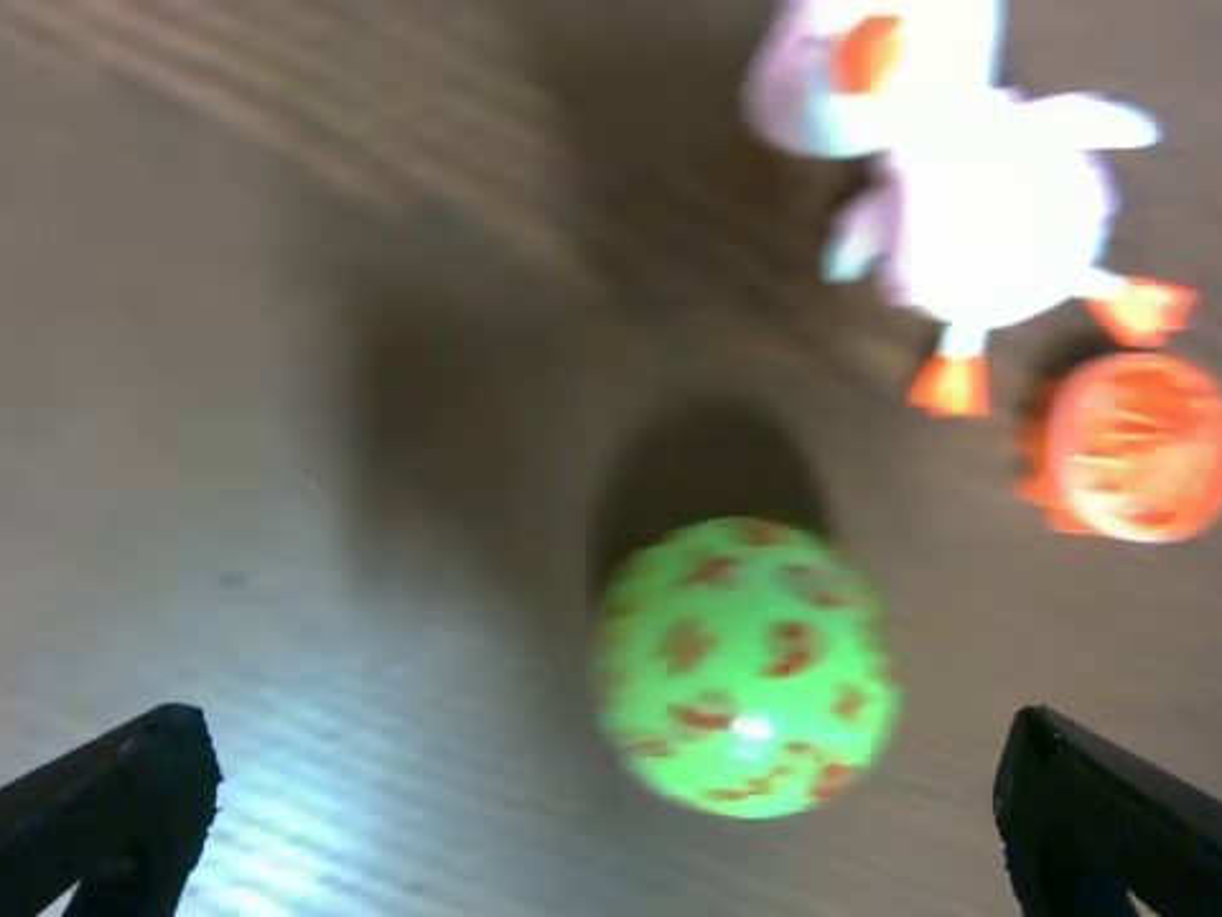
Input: For a 30 mm opening, is the green numbered ball narrow enough?
[1] No
[2] Yes
Output: 1
Input: What distance is there between the orange toy @ (1136, 431) and the green numbered ball @ (747, 689)?
[1] 142 mm
[2] 221 mm
Output: 1
Input: Work out whether the orange toy or the green numbered ball is the more distant one.
[1] the green numbered ball
[2] the orange toy
Output: 2
Input: How far off is the duck @ (978, 227) from whoever took this picture?
[1] 203 mm
[2] 140 mm
[3] 295 mm
Output: 1
